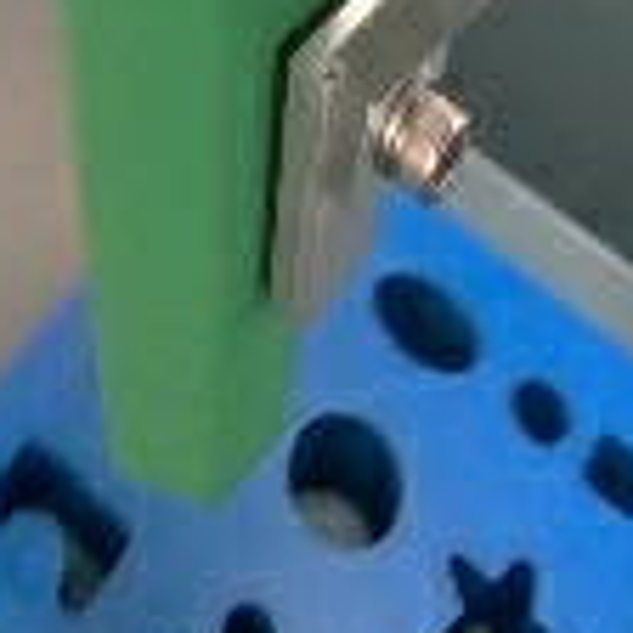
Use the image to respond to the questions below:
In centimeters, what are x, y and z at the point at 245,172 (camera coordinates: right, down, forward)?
(-1.0, -1.4, 11.9)

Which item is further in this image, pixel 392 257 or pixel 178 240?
pixel 392 257

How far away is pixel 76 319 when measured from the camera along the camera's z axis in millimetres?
340

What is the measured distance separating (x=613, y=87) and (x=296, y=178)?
0.35m

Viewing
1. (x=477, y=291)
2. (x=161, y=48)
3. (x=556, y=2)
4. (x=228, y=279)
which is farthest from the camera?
(x=556, y=2)

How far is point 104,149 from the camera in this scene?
116 mm

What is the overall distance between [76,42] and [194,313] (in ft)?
0.12

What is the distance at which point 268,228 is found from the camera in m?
0.13

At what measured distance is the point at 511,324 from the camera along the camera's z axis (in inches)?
14.72

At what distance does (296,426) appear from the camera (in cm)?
33.6

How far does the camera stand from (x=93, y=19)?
0.10m

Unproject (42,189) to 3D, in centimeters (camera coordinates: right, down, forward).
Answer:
(-13.6, -4.8, 42.5)

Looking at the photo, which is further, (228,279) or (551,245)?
(551,245)

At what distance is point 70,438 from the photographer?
31.7 cm

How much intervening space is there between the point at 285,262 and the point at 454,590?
21.5 cm

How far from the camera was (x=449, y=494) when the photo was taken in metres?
0.34

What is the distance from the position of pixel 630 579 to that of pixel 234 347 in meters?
0.24

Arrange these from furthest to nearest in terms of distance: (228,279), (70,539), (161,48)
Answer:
(70,539), (228,279), (161,48)

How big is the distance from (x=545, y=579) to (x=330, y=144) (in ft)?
0.80

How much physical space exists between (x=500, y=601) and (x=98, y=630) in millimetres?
153

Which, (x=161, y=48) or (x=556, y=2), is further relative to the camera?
(x=556, y=2)

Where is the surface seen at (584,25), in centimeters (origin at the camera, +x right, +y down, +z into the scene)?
(12.2, -10.1, 43.3)

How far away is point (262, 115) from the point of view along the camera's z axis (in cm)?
11.5
